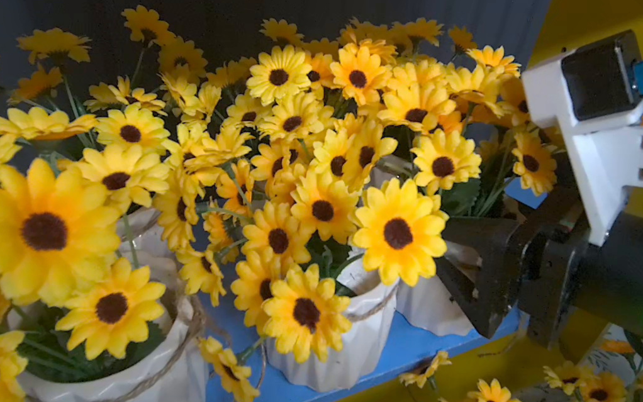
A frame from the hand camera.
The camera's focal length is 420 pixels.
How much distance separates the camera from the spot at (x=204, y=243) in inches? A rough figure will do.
10 inches
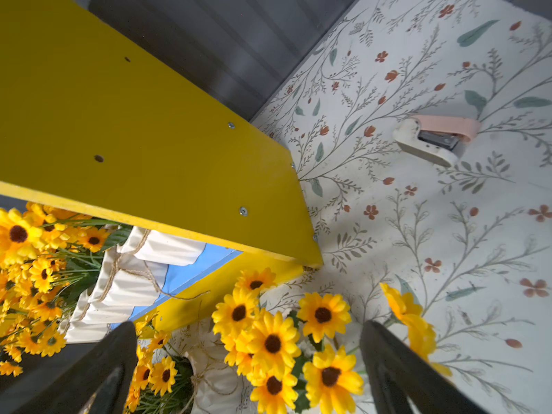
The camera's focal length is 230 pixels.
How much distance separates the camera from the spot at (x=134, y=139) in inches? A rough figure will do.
7 inches
